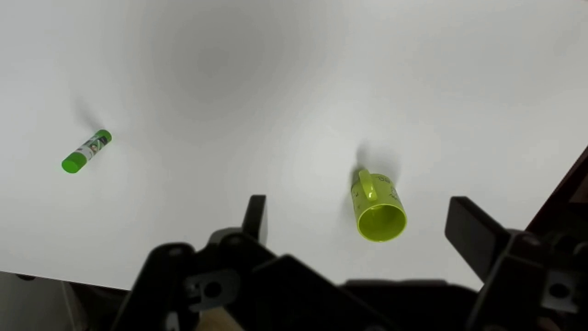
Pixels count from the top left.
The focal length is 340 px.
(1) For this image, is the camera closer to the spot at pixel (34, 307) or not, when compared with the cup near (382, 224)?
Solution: No
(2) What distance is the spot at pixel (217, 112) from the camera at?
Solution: 23.0 inches
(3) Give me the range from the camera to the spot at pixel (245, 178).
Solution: 25.7 inches
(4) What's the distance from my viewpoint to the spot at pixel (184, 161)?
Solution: 25.1 inches
